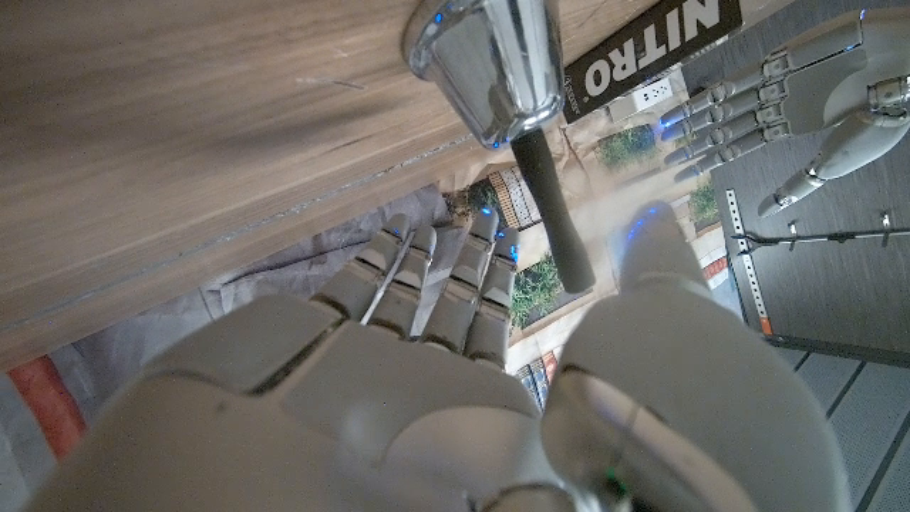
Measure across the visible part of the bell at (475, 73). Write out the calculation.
Real span ~ 6.2 cm
Edge pixels: (414, 73), (562, 73)
Span in the image = 562 - 414 = 148 px
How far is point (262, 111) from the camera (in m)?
0.130
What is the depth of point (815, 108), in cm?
30.9
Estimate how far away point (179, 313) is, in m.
0.486
